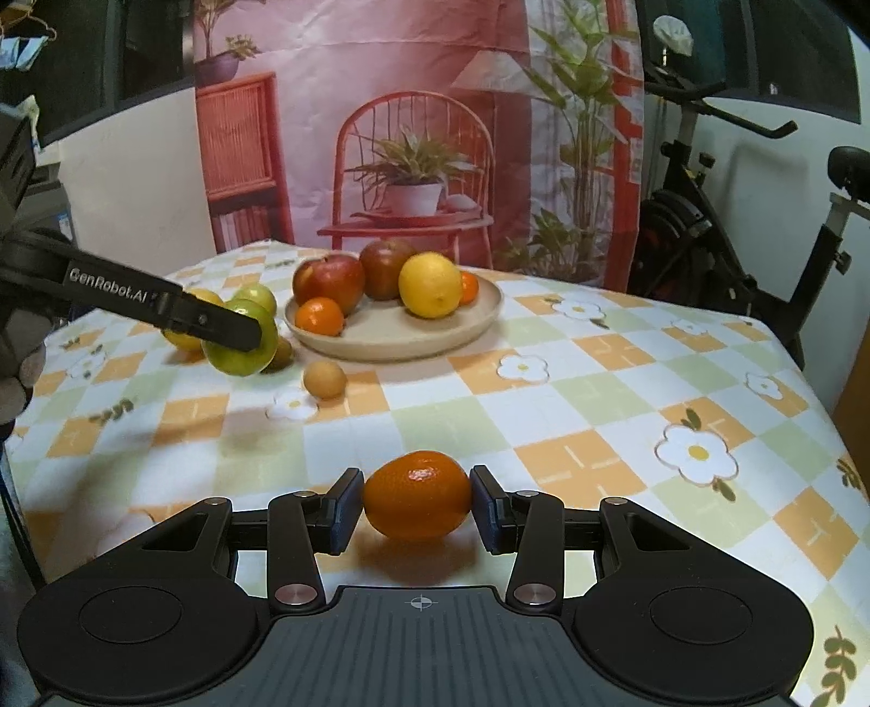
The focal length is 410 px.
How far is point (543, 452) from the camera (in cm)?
21.1
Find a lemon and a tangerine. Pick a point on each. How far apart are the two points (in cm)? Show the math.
Lemon: at (430, 280), depth ~ 32.7 cm
Tangerine: at (418, 497), depth ~ 12.8 cm
Offset in the image plane ~ 12.0 cm
Depth offset = 32.7 - 12.8 = 19.9 cm
Straight-line distance = sqrt(offset in the image plane**2 + depth offset**2) = sqrt(12.0**2 + 19.9**2) = 23.2 cm
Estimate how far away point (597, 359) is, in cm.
29.4
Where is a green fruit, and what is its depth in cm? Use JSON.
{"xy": [231, 361], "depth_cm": 20.9}
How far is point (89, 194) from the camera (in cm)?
94.3
